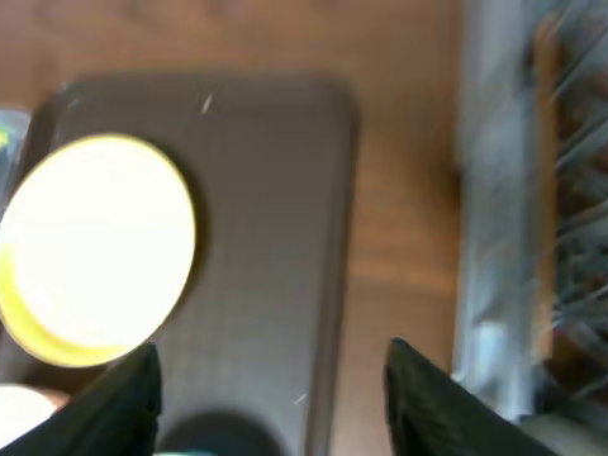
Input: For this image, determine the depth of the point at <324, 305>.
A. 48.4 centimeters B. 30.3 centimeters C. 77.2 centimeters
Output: B. 30.3 centimeters
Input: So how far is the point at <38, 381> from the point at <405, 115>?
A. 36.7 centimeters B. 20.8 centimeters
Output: A. 36.7 centimeters
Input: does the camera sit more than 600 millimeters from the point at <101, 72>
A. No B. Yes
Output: A. No
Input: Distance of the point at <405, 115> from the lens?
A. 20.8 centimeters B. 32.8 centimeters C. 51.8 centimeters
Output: B. 32.8 centimeters
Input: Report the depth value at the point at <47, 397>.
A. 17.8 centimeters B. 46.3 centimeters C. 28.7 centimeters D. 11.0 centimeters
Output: C. 28.7 centimeters
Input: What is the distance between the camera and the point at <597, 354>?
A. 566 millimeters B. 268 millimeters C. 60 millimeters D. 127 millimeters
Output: B. 268 millimeters
